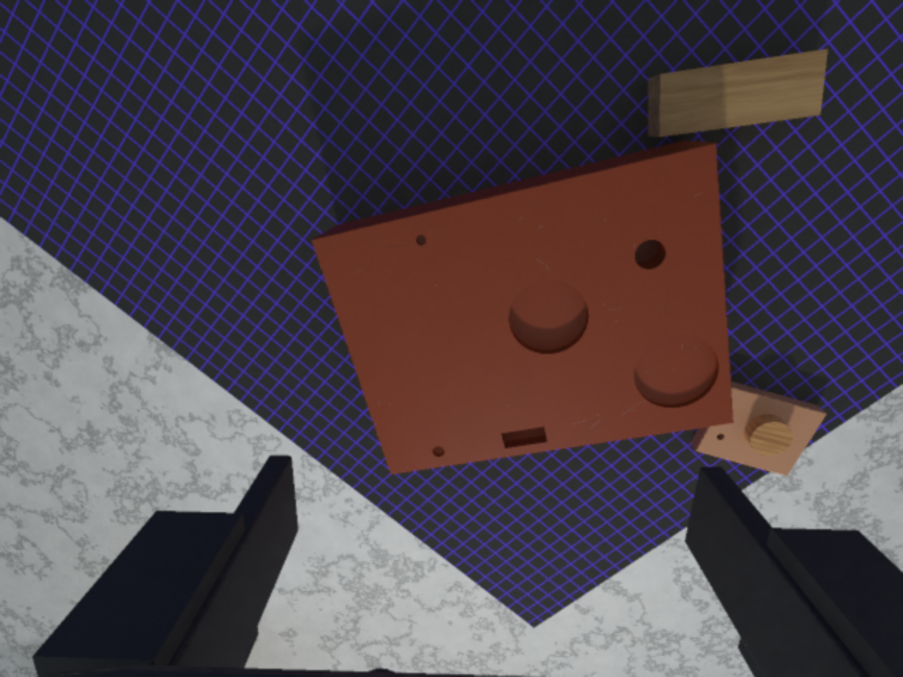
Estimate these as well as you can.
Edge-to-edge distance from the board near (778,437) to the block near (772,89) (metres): 0.16
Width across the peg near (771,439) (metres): 0.03
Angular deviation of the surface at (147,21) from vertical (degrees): 90
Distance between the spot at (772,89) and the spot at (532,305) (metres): 0.16
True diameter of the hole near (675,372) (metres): 0.05
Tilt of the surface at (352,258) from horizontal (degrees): 0
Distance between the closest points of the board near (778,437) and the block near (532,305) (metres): 0.01
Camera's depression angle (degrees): 67
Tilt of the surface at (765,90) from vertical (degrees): 90
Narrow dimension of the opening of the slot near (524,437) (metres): 0.01
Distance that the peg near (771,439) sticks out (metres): 0.01
